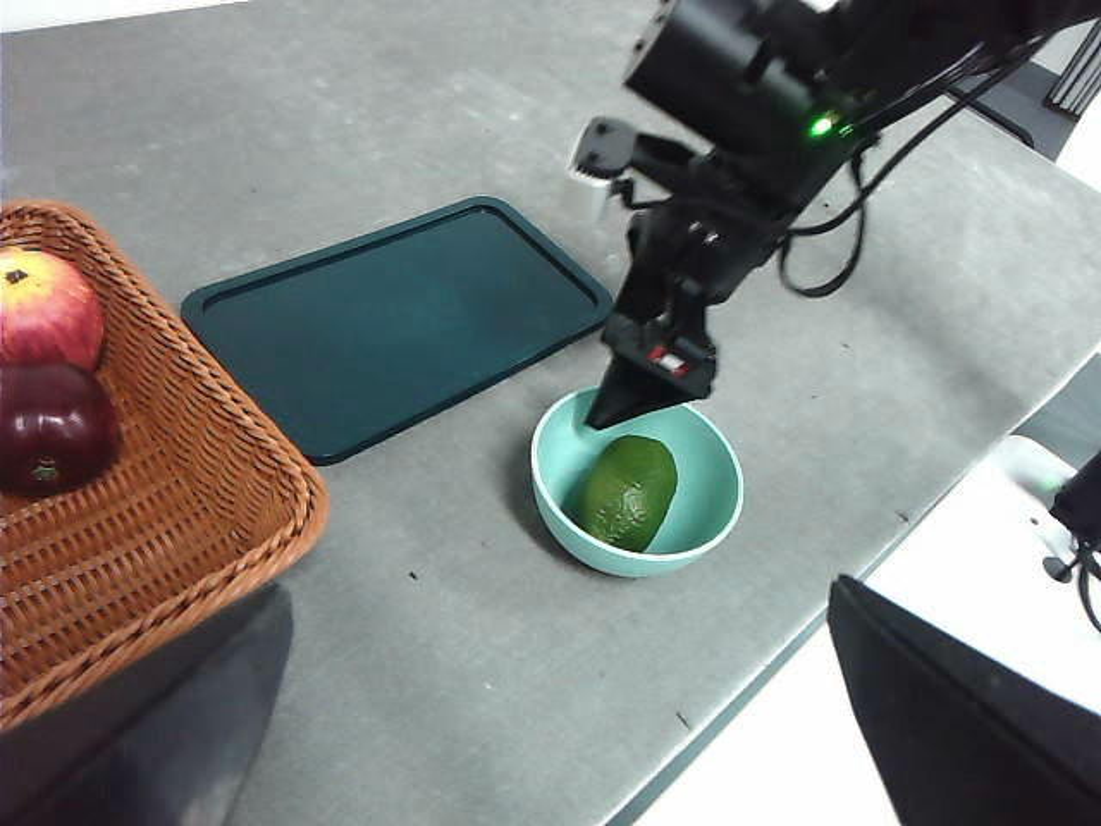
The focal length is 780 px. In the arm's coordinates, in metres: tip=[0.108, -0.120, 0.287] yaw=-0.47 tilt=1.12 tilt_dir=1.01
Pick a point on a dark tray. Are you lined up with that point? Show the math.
Dark tray: at (356, 336)
Spot straight below the gripper: below the image
Gap right in the image ≈ -0.096 m
Gap up in the image ≈ 0.333 m
Image right, in the arm's axes = (cos(yaw), sin(yaw)) = (cos(-0.47), sin(-0.47)) = (0.892, -0.453)
Image up, in the arm's axes = (-sin(yaw), cos(yaw)) = (0.453, 0.892)
Move = gap right · image right + gap up · image up = -0.096 · (0.892, -0.453) + 0.333 · (0.453, 0.892) = (0.065, 0.341) m
Goal = tip + move = (0.108, -0.120) + (0.065, 0.341) = (0.173, 0.221) m
Length of the move = √(0.065² + 0.341²) = 0.347 m
Lined up (within 0.02 m)? 0.347 ≥ 0.02, so no
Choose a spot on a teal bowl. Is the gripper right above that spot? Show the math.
Teal bowl: at (706, 506)
Spot straight below the gripper: below the image
Gap right in the image ≈ 0.123 m
Gap up in the image ≈ 0.205 m
Image right, in the arm's axes = (cos(yaw), sin(yaw)) = (cos(-0.47), sin(-0.47)) = (0.892, -0.453)
Image up, in the arm's axes = (-sin(yaw), cos(yaw)) = (0.453, 0.892)
Move = gap right · image right + gap up · image up = 0.123 · (0.892, -0.453) + 0.205 · (0.453, 0.892) = (0.203, 0.127) m
Goal = tip + move = (0.108, -0.120) + (0.203, 0.127) = (0.311, 0.007) m
Length of the move = √(0.203² + 0.127²) = 0.239 m
Lined up (within 0.02 m)? 0.239 ≥ 0.02, so no
